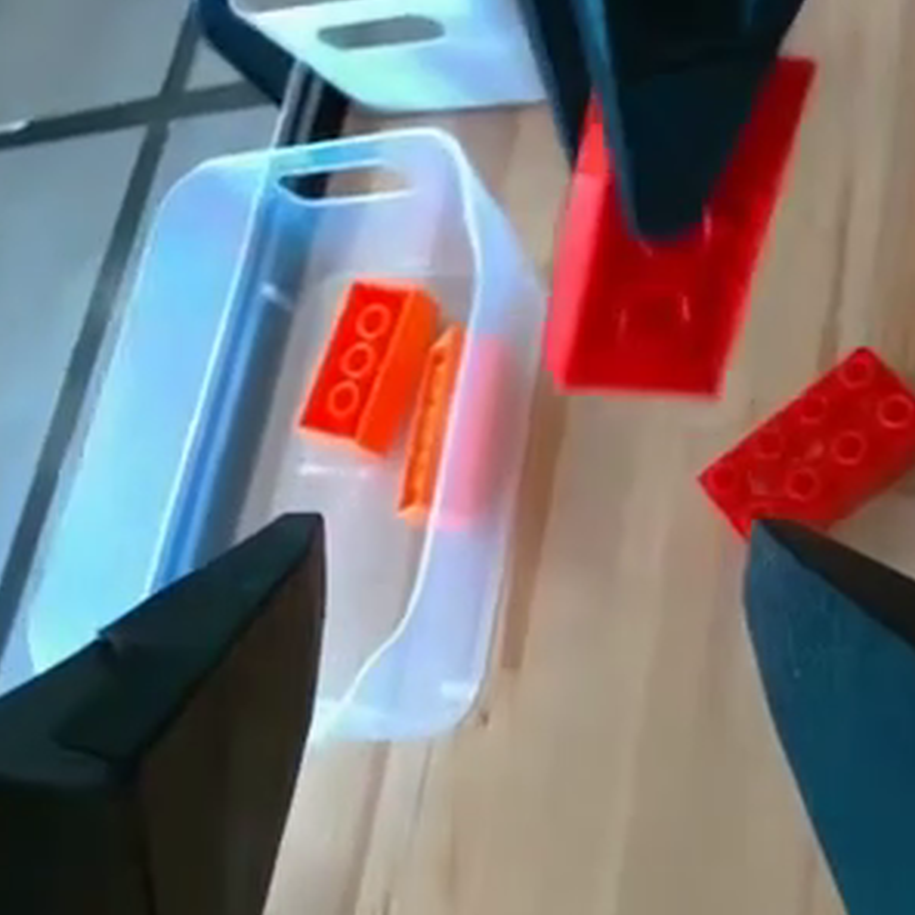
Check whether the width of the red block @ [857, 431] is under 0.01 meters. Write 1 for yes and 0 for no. 0
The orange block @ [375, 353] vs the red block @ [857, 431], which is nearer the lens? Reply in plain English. Comparing the orange block @ [375, 353] and the red block @ [857, 431], the smaller distance from the camera belongs to the red block.
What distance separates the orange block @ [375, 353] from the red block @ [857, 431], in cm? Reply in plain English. The distance separating the orange block @ [375, 353] and the red block @ [857, 431] is roughly 17.7 centimeters.
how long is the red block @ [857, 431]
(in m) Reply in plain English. From one end to the other, the red block @ [857, 431] is roughly 0.062 meters.
